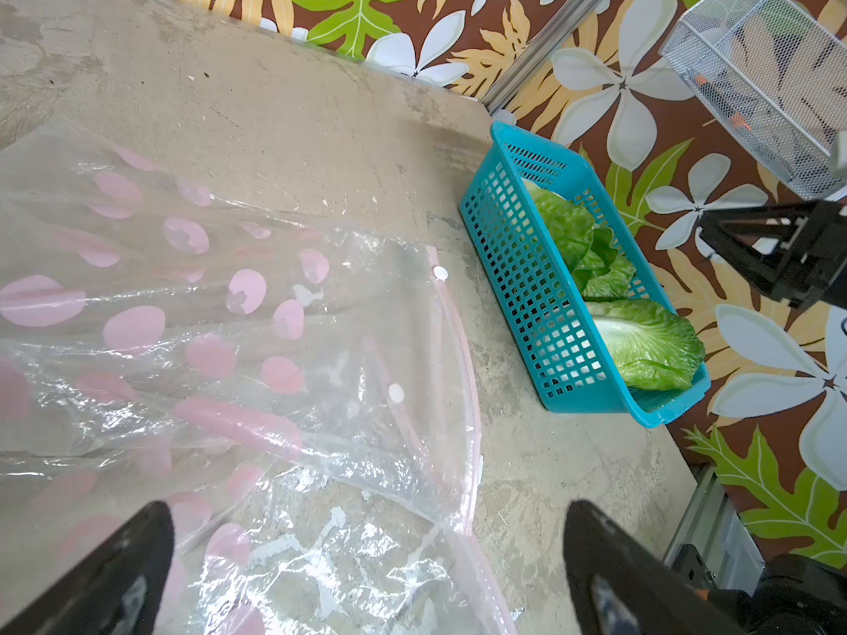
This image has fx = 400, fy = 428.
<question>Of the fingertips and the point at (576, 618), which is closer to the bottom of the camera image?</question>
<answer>the point at (576, 618)</answer>
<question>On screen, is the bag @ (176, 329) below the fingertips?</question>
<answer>no</answer>
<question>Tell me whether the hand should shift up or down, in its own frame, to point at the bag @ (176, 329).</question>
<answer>down</answer>
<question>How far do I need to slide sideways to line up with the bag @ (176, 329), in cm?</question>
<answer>13.5 left</answer>
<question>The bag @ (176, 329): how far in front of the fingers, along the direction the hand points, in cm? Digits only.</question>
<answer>17.1</answer>
